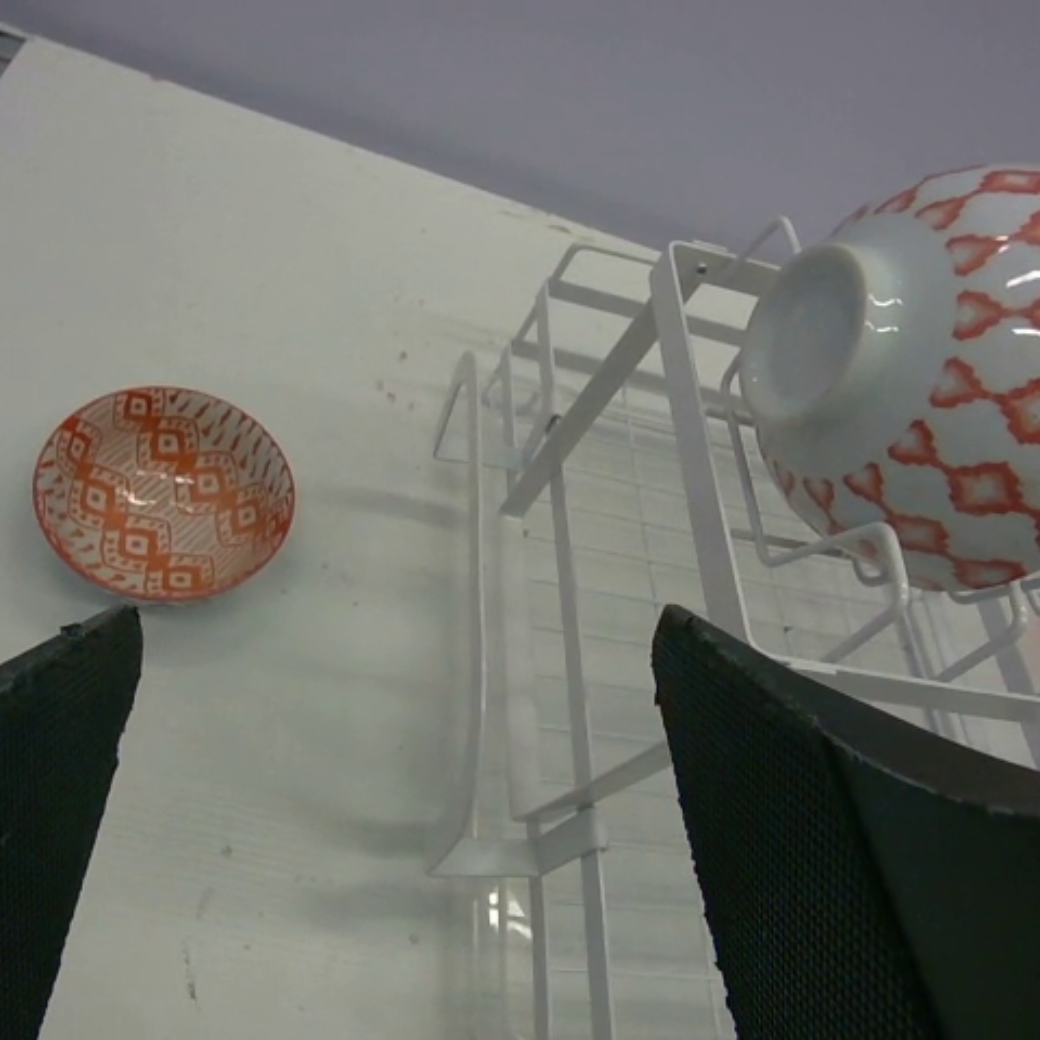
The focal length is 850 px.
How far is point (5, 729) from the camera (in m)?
0.103
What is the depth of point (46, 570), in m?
0.410
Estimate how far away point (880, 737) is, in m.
0.089
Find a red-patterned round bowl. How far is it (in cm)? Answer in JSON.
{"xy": [163, 486], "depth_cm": 43.9}
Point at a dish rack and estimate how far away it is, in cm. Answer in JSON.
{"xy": [620, 497], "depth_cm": 55.2}
